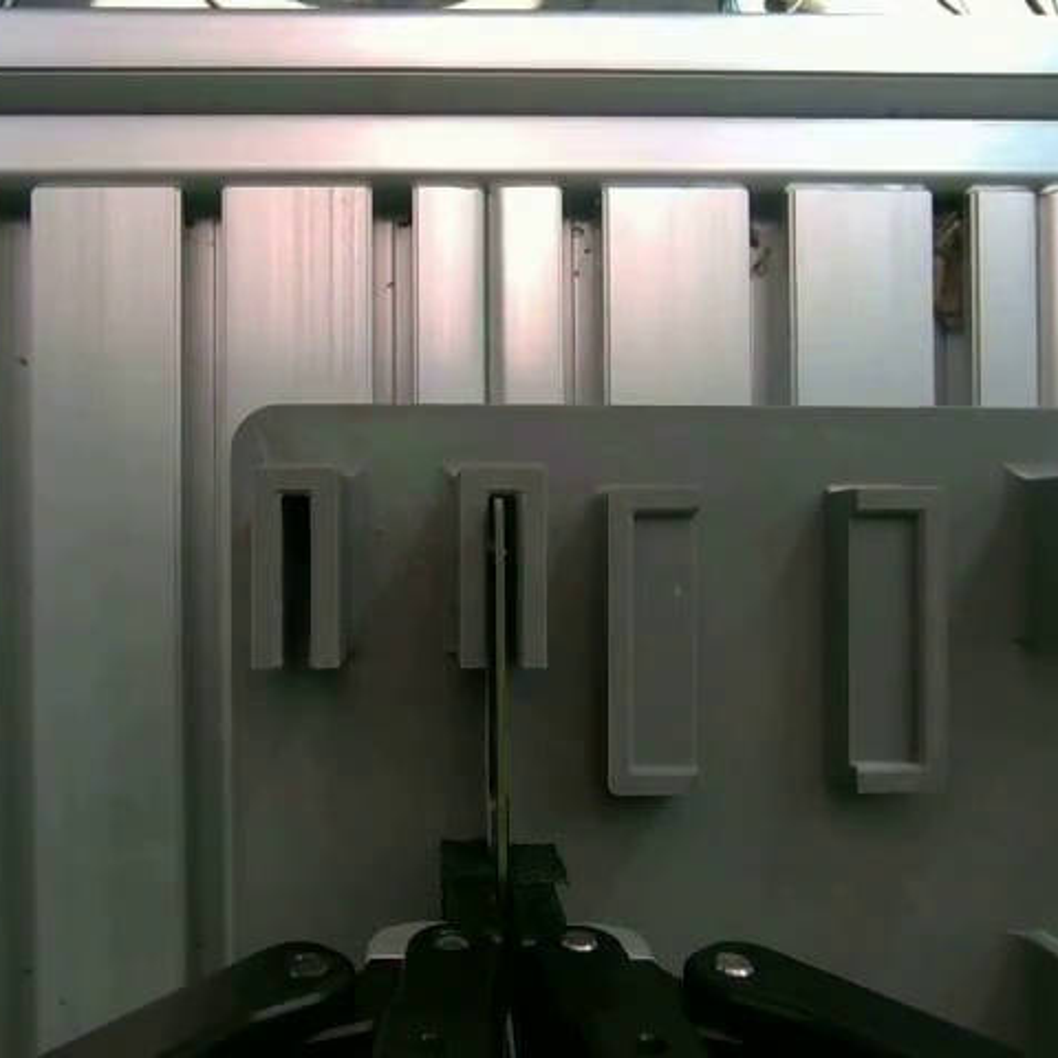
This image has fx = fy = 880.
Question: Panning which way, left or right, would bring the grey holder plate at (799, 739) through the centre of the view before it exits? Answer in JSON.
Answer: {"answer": "right"}

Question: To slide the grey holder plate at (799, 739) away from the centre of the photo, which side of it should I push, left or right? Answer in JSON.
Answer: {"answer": "left"}

